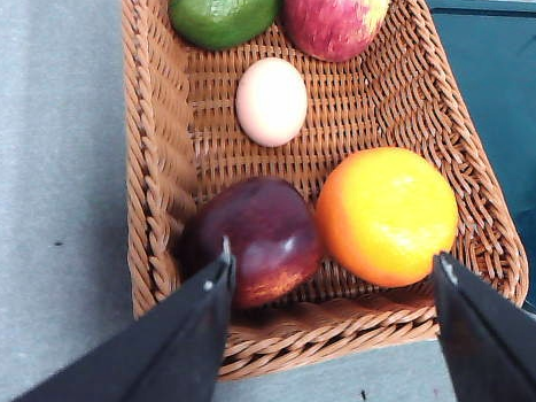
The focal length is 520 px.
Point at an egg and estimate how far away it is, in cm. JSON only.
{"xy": [271, 101], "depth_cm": 30.9}
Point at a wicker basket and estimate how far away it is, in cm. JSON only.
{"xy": [394, 95], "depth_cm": 36.4}
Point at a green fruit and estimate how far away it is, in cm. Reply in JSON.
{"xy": [225, 0], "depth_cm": 32.2}
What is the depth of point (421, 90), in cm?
34.6
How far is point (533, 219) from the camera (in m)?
0.374
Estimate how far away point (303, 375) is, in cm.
28.3
